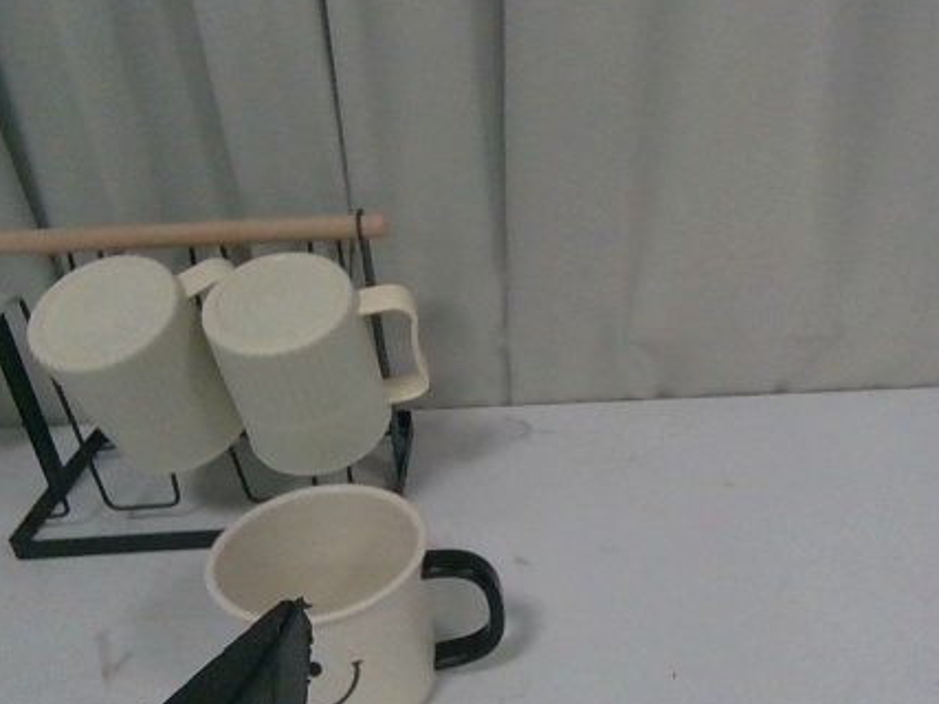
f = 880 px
### How far to the left or right of where the gripper is pointing is the cup located at x=341, y=551?
left 0.12 meters

### Fingertips: closer than 0.69 meters to the rack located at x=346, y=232?
yes

### how far do I still have to push forward to be even with the cup located at x=341, y=551
~0.26 meters

